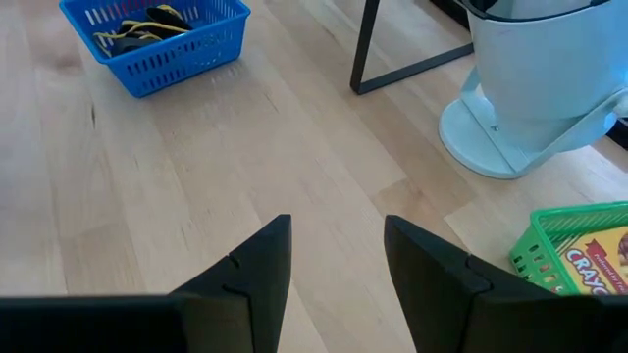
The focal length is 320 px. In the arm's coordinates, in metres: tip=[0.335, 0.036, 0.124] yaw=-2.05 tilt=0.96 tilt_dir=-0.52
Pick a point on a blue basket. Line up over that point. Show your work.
Blue basket: at (158, 65)
Spot straight below the gripper: (317, 313)
Gap right in the picture: about -0.155 m
Gap up in the picture: about 0.214 m
Picture right, in the arm's axes = (cos(yaw), sin(yaw)) = (cos(-2.05), sin(-2.05)) = (-0.461, -0.887)
Picture up, in the arm's axes = (-sin(yaw), cos(yaw)) = (0.887, -0.461)
Move = gap right * picture right + gap up * picture up = -0.155 * (-0.461, -0.887) + 0.214 * (0.887, -0.461) = (0.261, 0.039) m
Goal = tip + move = (0.335, 0.036) + (0.261, 0.039) = (0.596, 0.075) m
Distance to move = sqrt(0.261^2 + 0.039^2) = 0.264 m
Lined up to begin with (within 0.02 m)? 0.264 >= 0.02, so no
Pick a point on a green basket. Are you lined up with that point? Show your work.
Green basket: at (561, 225)
Spot straight below the gripper: (317, 313)
Gap right in the picture: about 0.180 m
Gap up in the picture: about 0.054 m
Picture right, in the arm's axes = (cos(yaw), sin(yaw)) = (cos(-2.05), sin(-2.05)) = (-0.461, -0.887)
Picture up, in the arm's axes = (-sin(yaw), cos(yaw)) = (0.887, -0.461)
Move = gap right * picture right + gap up * picture up = 0.180 * (-0.461, -0.887) + 0.054 * (0.887, -0.461) = (-0.035, -0.185) m
Goal = tip + move = (0.335, 0.036) + (-0.035, -0.185) = (0.300, -0.149) m
Distance to move = sqrt((-0.035)^2 + (-0.185)^2) = 0.188 m
Lined up (within 0.02 m)? 0.188 >= 0.02, so no
